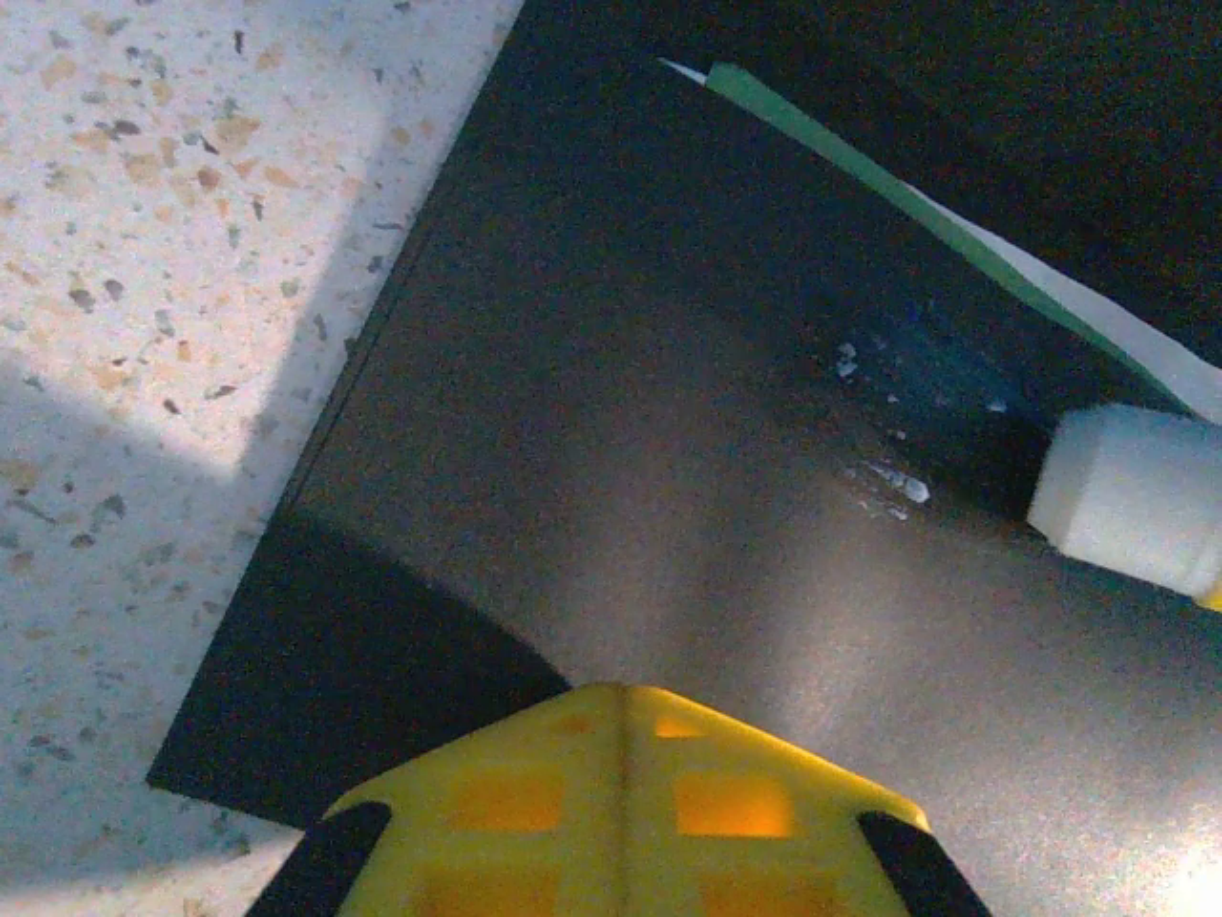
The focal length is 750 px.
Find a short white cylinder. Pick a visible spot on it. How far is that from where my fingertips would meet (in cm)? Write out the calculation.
Where the fingertips would meet: pixel (620, 730), depth ≈ 9.3 cm
Short white cylinder: pixel (1127, 501), depth ≈ 10.0 cm
Ahead = object depth - fingertip depth = 10.0 - 9.3 = 0.7 cm
Right of the fingertips ≈ 6.9 cm
Down from the fingertips ≈ -2.8 cm
Straight-line distance = √(ahead² + right² + down²) = √(0.7² + 6.9² + (-2.8)²) = 7.5 cm
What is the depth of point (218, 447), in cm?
8.4
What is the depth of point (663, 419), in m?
0.099
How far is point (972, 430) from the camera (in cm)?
11.4
